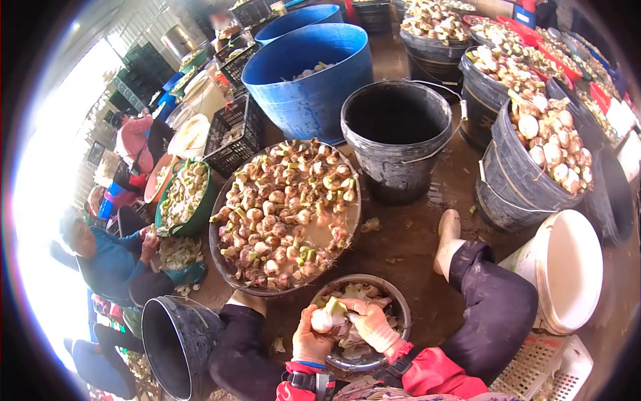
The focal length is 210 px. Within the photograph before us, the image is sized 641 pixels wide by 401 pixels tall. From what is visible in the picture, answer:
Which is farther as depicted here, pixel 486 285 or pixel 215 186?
pixel 215 186

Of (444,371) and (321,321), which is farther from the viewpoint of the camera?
(321,321)

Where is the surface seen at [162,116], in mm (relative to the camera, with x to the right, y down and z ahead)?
(-2496, -1269, 1891)

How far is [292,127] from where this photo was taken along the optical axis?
86.5 cm

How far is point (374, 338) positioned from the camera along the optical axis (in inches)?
13.45

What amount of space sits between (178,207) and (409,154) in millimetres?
1295

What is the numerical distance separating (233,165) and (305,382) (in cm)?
110.8

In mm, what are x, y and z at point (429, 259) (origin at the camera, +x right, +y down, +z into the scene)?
(324, 193, 681)

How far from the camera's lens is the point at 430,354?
296 millimetres

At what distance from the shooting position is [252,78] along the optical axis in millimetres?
892

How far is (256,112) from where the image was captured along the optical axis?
1136 mm

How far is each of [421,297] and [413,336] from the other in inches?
5.63

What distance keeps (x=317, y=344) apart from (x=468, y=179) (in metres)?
0.861

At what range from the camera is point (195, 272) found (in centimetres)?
85.8

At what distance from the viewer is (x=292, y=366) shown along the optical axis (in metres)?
0.316

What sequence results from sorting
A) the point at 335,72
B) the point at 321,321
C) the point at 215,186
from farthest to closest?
the point at 215,186 → the point at 335,72 → the point at 321,321

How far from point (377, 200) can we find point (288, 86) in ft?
1.844

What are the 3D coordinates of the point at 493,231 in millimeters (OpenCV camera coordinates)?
(613, 99, 656)

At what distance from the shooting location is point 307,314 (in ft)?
1.348

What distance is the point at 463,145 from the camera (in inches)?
32.59

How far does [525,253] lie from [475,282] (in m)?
0.228

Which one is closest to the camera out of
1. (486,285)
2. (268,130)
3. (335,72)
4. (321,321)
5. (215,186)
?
(486,285)

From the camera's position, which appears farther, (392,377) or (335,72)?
(335,72)
